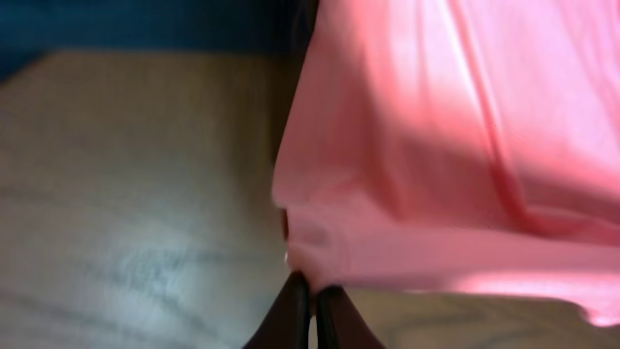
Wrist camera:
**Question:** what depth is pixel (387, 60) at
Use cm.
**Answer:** Relative to the camera, pixel (387, 60) sits at a depth of 25.5 centimeters.

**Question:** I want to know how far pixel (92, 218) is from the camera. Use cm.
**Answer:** The camera sees pixel (92, 218) at a depth of 20.9 centimeters.

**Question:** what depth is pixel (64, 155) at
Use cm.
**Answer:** Pixel (64, 155) appears at a camera distance of 20.3 centimeters.

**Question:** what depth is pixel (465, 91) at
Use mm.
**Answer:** Looking through the camera, pixel (465, 91) is about 279 millimeters away.

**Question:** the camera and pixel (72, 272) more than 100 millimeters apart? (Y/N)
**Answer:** Y

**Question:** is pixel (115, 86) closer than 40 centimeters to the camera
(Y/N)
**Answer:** Y

